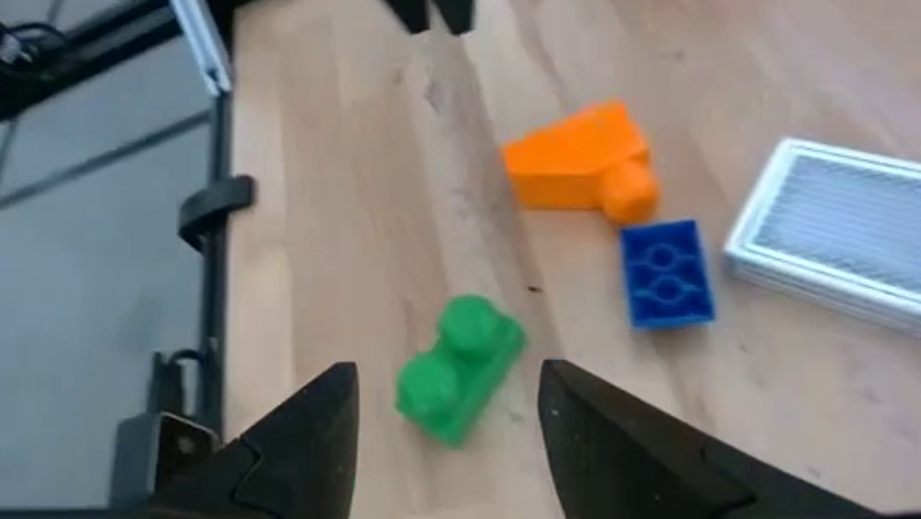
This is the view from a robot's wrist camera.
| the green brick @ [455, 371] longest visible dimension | 0.062 m |
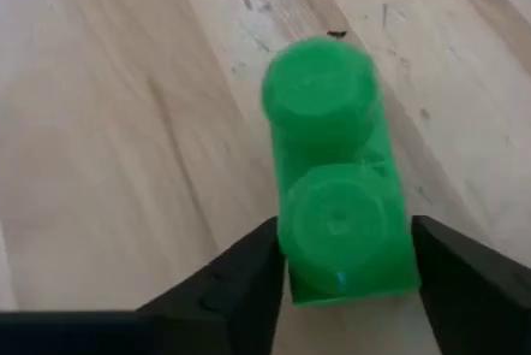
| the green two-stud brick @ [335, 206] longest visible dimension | 0.059 m |
